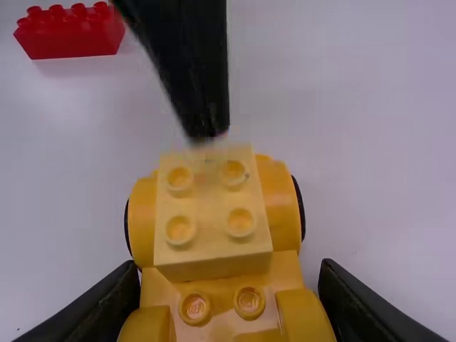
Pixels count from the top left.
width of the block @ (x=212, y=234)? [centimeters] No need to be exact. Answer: Somewhere near 3 centimeters.
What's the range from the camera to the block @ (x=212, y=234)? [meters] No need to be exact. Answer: Roughly 0.08 meters.
